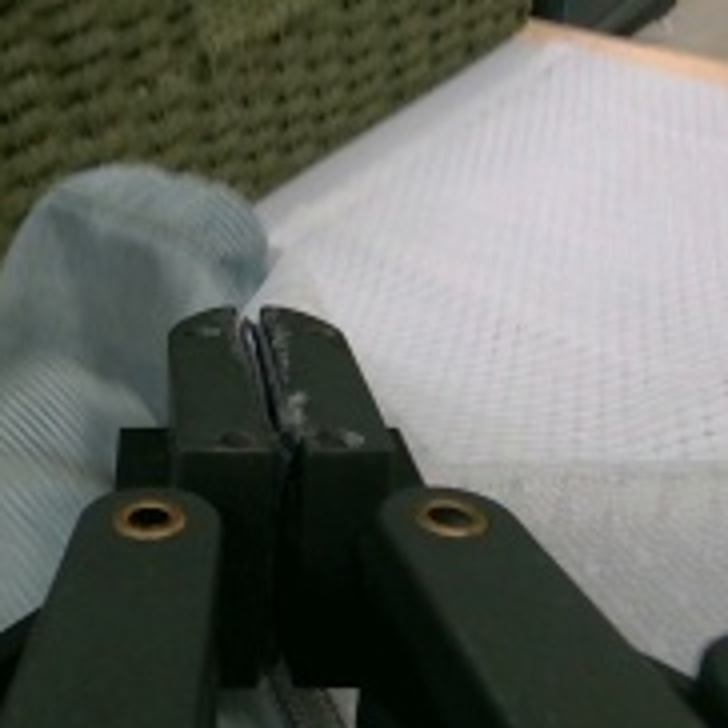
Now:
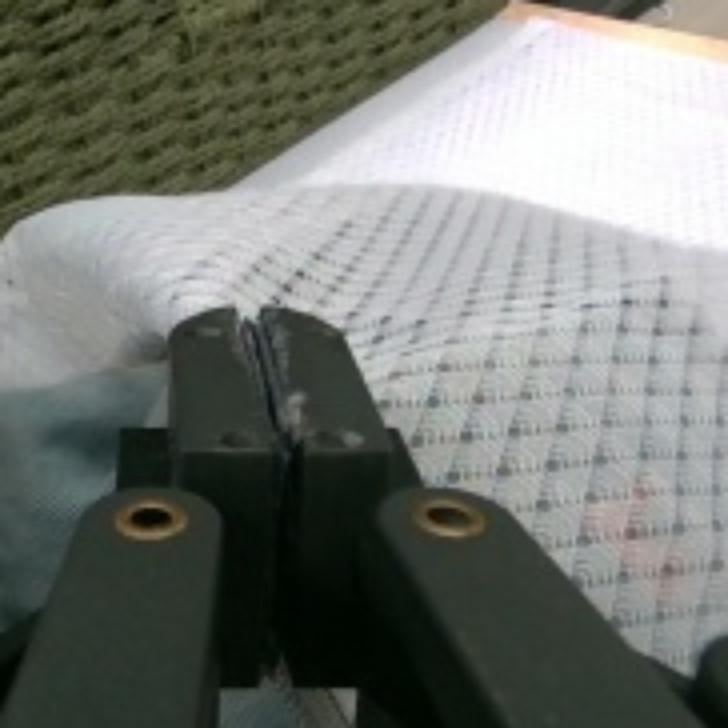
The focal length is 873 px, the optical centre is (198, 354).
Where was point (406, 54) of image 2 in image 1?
[424, 75]
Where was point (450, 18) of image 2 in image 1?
[468, 39]
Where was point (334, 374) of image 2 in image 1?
on the gripper
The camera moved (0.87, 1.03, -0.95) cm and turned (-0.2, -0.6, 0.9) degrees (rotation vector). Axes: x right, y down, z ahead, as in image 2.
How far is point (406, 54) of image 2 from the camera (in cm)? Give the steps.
In image 1: (424, 75)
Lens distortion: small
Without the rotation = (424, 75) rotated by (0.2, 0.6, -0.9) degrees = (430, 67)
Disparity in x = 430 − 406 = 24 px
Pixels from centre = 430 − 198 = 232 px
Depth = (focal length × move right − pixels from centre × move ahead) ÷ disparity = (873 × 0.87 − 232 × (-0.95)) ÷ 24 = (759.51 − (-220.4)) ÷ 24 = 979.91 ÷ 24 = 40.8 cm
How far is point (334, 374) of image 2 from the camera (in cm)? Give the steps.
In image 1: it moves with the camera, so can't triangulate
Depth by eye ≈ 9.5 cm
